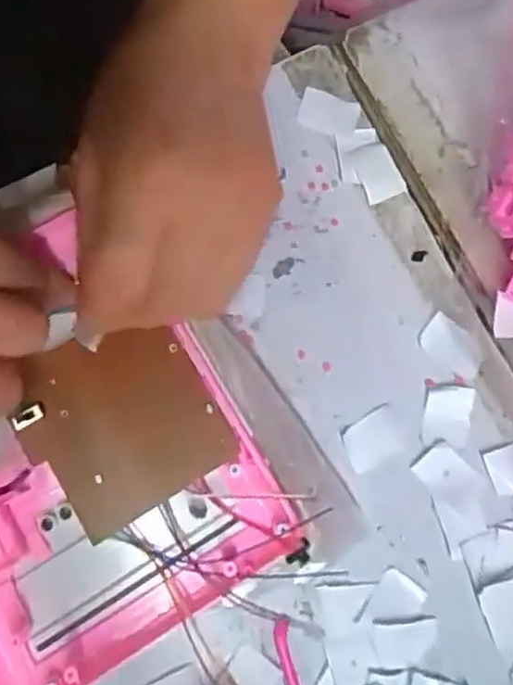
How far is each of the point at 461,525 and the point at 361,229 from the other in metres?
0.14

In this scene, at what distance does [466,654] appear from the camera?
324 millimetres

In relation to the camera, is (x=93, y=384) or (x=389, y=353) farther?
(x=389, y=353)

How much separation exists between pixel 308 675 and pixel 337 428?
0.336 feet

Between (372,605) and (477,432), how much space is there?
0.09m

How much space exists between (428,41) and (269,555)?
0.25 meters

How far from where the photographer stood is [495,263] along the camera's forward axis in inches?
12.65

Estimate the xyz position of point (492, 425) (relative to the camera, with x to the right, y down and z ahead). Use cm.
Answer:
(10.8, 3.5, 33.6)

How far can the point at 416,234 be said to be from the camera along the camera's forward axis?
13.30 inches

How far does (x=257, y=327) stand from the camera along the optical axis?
0.33 m

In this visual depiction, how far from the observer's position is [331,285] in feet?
1.09

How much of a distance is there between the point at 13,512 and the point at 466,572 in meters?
0.20

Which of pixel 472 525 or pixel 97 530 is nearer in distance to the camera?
pixel 97 530

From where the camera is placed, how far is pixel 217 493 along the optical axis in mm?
286

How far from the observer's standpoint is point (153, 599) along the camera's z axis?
0.904 ft

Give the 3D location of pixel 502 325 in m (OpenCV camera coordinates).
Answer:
(0.105, -0.010, 0.306)

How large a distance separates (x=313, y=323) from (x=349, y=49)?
13.6 centimetres

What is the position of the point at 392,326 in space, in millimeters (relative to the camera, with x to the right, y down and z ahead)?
(64, -10, 334)

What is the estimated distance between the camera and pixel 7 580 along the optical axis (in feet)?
0.91

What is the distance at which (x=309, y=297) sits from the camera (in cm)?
33.0
